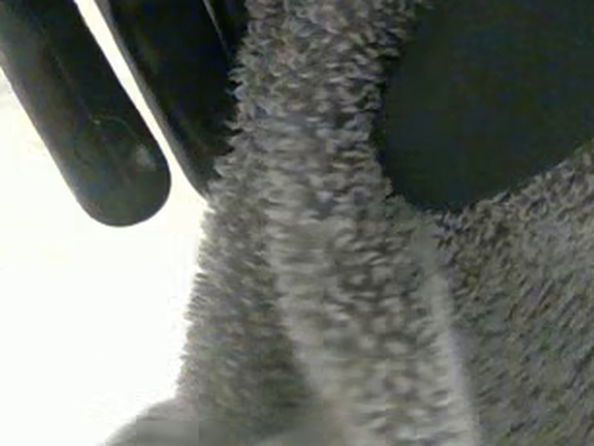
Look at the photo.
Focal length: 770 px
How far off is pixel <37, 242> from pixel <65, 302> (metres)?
It's about 0.102 m.

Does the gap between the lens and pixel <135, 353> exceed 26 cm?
Yes

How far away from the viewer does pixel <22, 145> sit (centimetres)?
The camera is 69.0 cm from pixel <22, 145>.

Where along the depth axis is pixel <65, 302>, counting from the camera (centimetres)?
Roughly 64.6 cm.

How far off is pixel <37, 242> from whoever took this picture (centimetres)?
Estimated at 72.1 cm.

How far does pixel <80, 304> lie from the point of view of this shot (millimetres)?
I'd estimate 651 mm.

